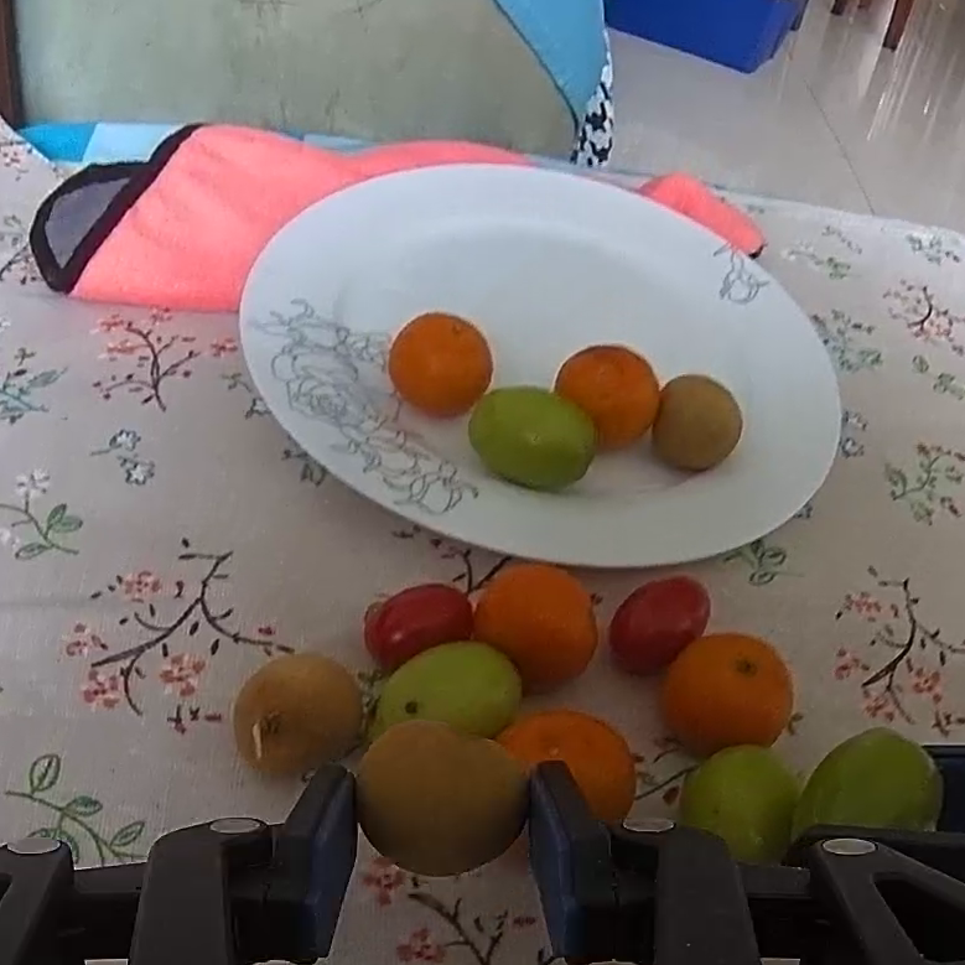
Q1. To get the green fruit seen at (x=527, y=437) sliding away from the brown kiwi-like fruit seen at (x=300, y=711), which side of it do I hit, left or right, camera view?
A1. left

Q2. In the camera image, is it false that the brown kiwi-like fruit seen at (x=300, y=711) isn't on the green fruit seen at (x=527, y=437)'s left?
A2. yes

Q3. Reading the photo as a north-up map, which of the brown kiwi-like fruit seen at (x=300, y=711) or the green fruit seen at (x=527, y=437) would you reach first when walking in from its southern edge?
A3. the brown kiwi-like fruit

